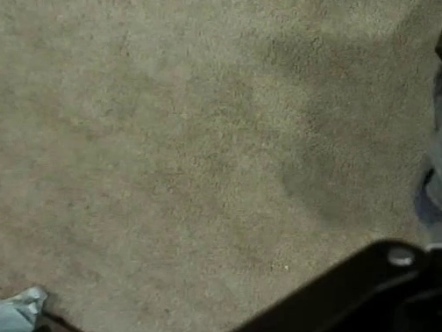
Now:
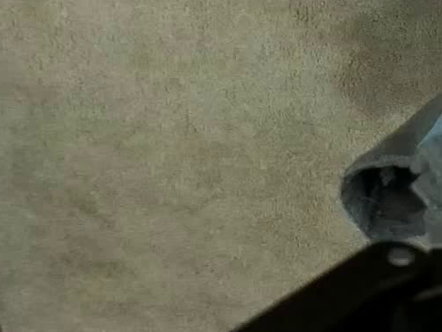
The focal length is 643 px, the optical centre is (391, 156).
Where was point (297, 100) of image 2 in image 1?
[246, 59]
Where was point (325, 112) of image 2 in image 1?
[269, 81]
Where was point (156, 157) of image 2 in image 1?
[74, 68]
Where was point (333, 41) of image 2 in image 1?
[304, 13]
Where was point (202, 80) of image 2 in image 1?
[155, 5]
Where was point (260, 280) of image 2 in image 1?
[134, 233]
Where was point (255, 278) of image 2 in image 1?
[130, 230]
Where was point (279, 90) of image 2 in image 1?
[230, 43]
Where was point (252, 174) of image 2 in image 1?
[169, 119]
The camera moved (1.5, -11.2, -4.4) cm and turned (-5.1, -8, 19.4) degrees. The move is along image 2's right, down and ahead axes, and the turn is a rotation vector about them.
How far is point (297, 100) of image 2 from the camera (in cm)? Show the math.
Same point in image 1: (246, 59)
Lens distortion: small
Without the rotation = (246, 59) rotated by (5.1, 8, -19.4) degrees = (302, 42)
Parallax in y = 42 − 100 = -58 px
Pixels from centre = 42 − 156 = -114 px
Depth = (focal length × move down − pixels from centre × move ahead) ÷ parallax = (643 × (-11.2) − (-114) × (-4.4)) ÷ (-58) = (-7201.6 − 501.6) ÷ (-58) = -7703.2 ÷ (-58) = 132.8 cm
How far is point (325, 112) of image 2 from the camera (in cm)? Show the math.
Same point in image 1: (269, 81)
Lens distortion: small
Without the rotation = (269, 81) rotated by (5.1, 8, -19.4) degrees = (330, 55)
Parallax in y = 55 − 112 = -57 px
Pixels from centre = 55 − 156 = -101 px
Depth = (focal length × move down − pixels from centre × move ahead) ÷ parallax = (643 × (-11.2) − (-101) × (-4.4)) ÷ (-57) = (-7201.6 − 444.4) ÷ (-57) = -7646 ÷ (-57) = 134.1 cm
